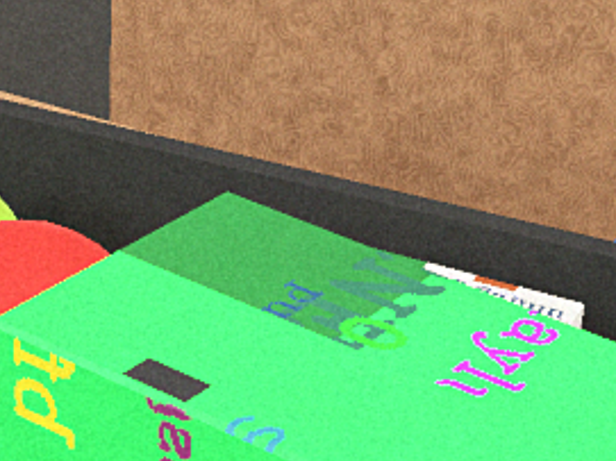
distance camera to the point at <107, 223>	77 centimeters.
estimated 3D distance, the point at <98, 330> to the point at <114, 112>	110 centimeters.
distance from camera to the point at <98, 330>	27 centimeters.
